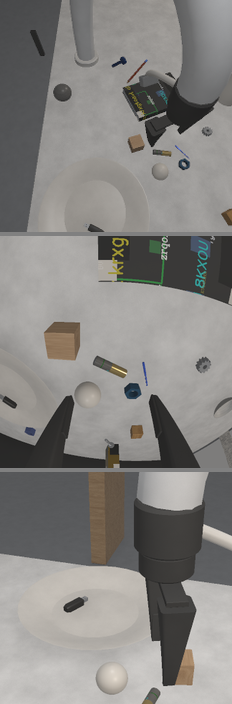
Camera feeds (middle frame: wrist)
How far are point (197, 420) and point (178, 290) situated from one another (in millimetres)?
363

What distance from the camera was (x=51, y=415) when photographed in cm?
24.3

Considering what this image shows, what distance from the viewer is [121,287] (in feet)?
0.483

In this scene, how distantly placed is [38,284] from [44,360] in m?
0.114

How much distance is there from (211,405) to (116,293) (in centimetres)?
35.0

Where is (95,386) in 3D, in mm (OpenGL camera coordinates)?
(-31, -52, -200)

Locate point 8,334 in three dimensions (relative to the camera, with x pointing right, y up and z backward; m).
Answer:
(-0.160, 0.032, -0.164)

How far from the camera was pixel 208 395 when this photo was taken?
26.0 cm

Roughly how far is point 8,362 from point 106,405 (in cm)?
19.9

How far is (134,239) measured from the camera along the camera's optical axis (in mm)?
101

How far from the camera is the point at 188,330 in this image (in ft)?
0.585

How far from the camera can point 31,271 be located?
0.125m

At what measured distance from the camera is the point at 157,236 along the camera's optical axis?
0.098m

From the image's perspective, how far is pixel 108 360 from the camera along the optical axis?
0.200m

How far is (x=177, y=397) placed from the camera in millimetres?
253

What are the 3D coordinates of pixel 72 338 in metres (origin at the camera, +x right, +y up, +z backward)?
(-0.046, 0.015, -0.140)
